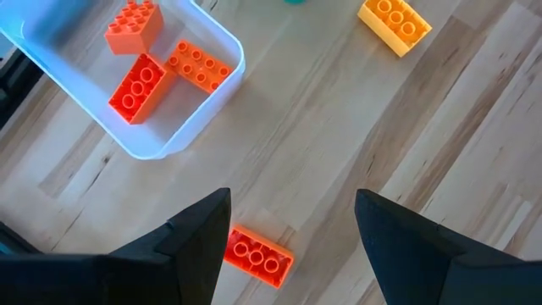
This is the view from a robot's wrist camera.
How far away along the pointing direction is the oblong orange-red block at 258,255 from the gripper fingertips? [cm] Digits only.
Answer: 11.4
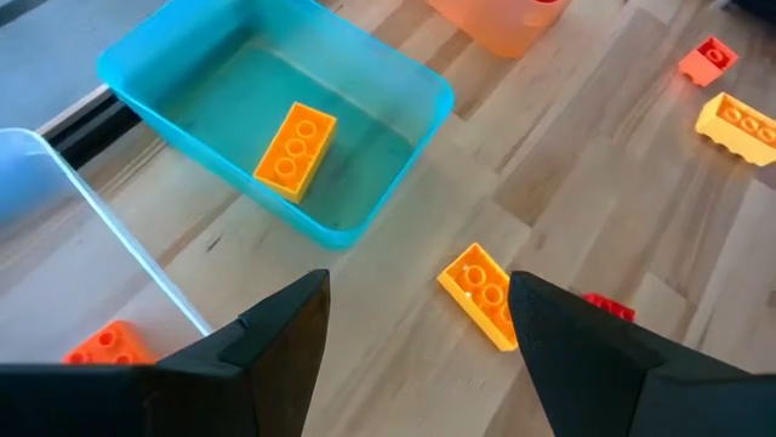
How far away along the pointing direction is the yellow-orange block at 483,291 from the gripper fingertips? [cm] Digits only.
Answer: 12.6
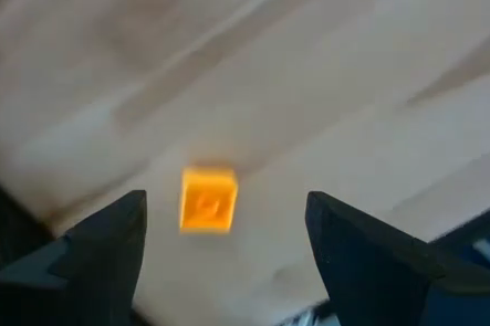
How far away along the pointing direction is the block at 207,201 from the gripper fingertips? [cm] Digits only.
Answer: 10.0
